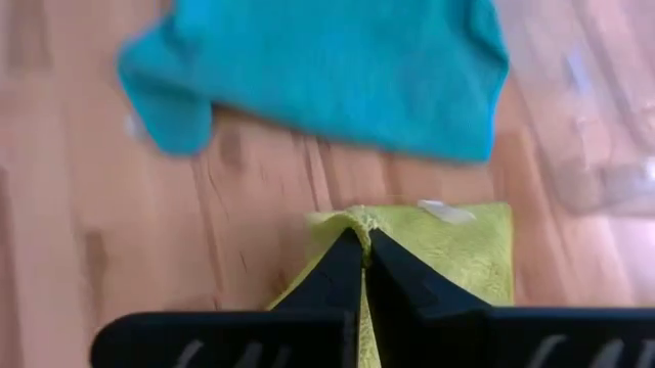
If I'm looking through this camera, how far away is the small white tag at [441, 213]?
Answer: The camera is 25.2 cm from the small white tag at [441, 213].
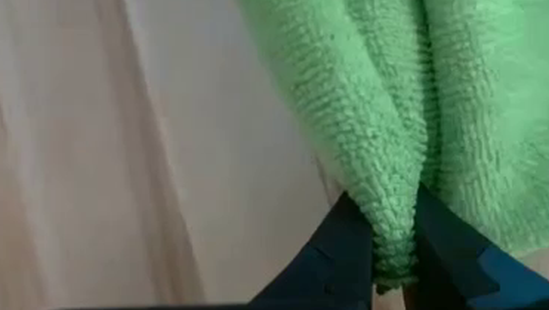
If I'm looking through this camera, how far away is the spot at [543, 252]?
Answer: The camera is 10.7 cm from the spot at [543, 252].
